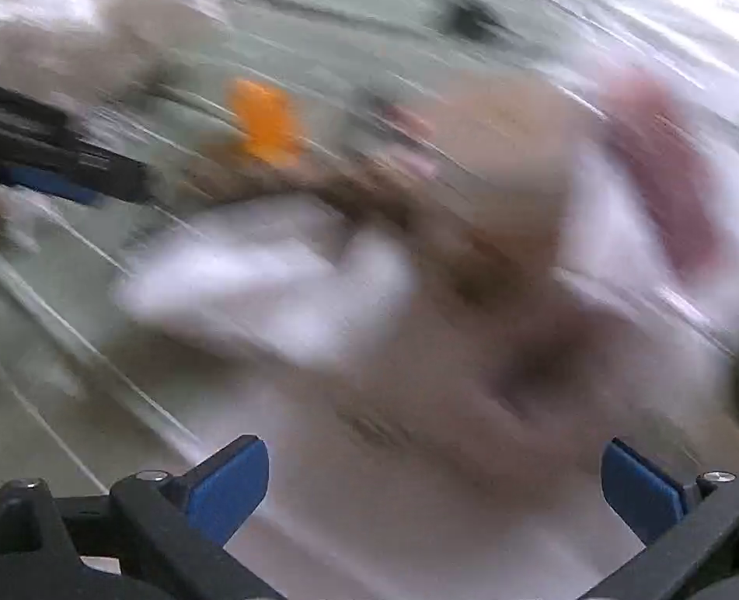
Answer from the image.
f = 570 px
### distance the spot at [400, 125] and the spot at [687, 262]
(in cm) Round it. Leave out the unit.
22

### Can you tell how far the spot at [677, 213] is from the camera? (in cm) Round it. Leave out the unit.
20

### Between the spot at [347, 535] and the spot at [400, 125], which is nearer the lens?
spot at [347, 535]

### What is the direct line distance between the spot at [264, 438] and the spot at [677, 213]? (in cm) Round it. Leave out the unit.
20

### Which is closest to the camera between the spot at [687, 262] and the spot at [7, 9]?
spot at [687, 262]

